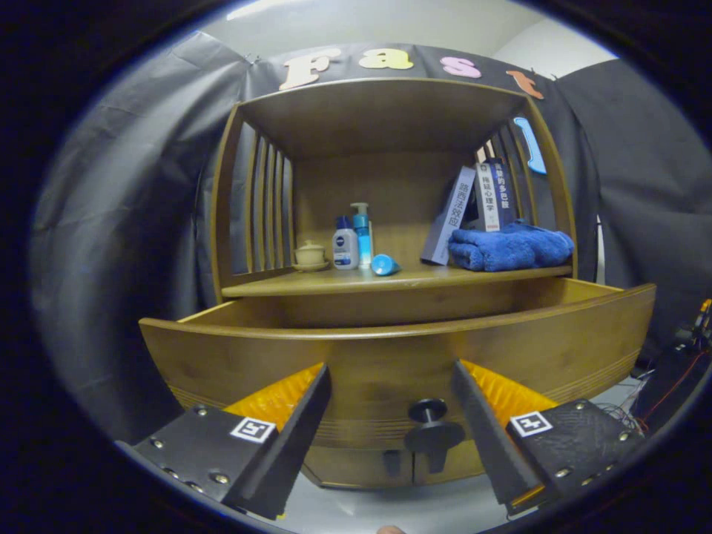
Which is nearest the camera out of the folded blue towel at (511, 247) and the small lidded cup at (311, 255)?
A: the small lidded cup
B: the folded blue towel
B
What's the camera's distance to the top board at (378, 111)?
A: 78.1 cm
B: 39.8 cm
B
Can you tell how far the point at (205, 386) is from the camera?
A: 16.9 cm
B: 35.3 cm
A
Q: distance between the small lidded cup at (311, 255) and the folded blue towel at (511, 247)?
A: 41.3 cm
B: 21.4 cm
A
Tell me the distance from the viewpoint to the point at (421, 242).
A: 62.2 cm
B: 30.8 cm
A
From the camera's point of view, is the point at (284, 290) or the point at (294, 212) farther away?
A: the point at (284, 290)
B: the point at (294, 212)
B
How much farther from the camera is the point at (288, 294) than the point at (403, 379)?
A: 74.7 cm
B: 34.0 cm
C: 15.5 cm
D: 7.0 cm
C
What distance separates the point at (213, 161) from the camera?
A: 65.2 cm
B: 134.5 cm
A
